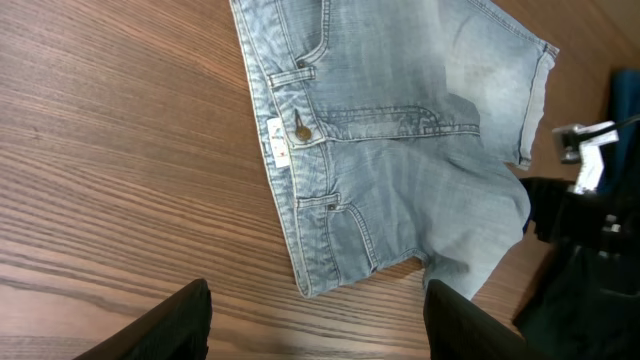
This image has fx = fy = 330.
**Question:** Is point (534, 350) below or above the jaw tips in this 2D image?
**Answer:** Below.

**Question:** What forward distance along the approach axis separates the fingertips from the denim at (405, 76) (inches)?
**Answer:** 12.5 inches.

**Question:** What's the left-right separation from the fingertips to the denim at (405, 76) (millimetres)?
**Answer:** 97 millimetres right.

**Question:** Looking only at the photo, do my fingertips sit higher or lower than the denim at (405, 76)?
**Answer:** Lower.

